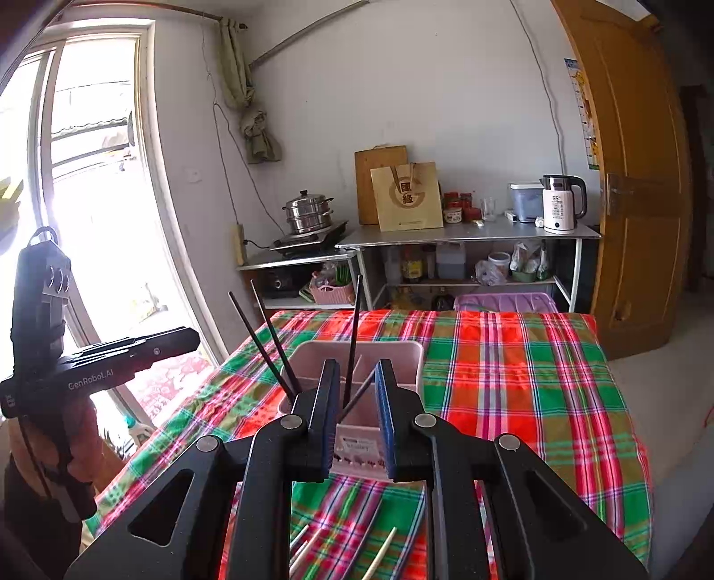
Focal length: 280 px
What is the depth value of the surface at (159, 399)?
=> Somewhere near 144cm.
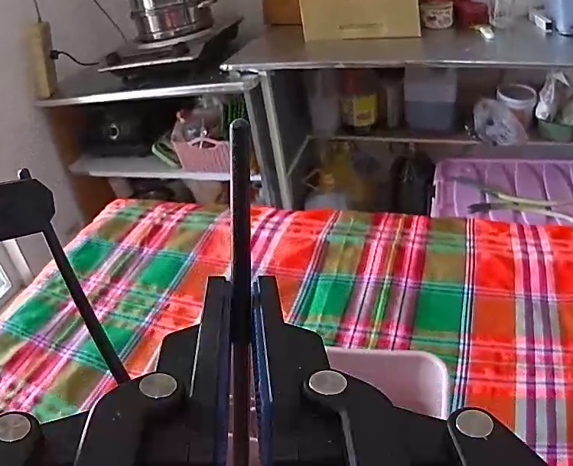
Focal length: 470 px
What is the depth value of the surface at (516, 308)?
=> Somewhere near 39cm.
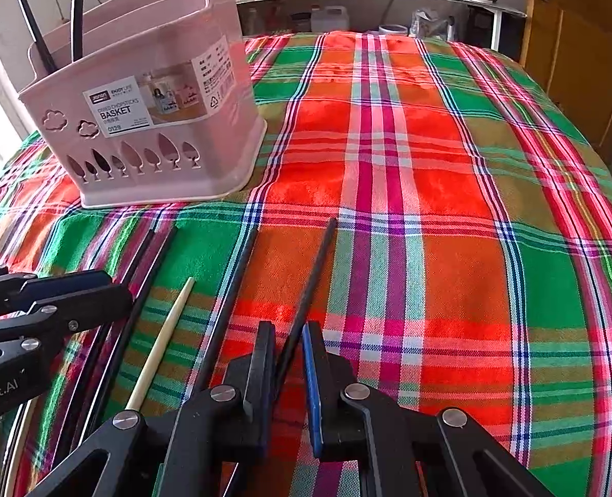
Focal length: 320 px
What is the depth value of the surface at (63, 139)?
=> Somewhere near 15cm.
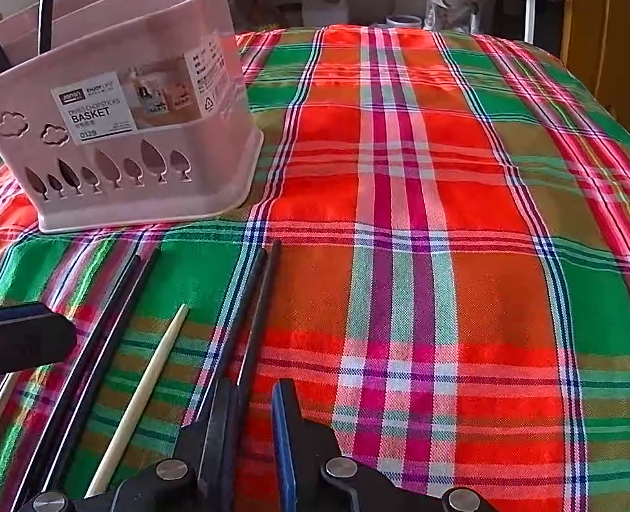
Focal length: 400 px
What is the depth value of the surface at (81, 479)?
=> Somewhere near 11cm.
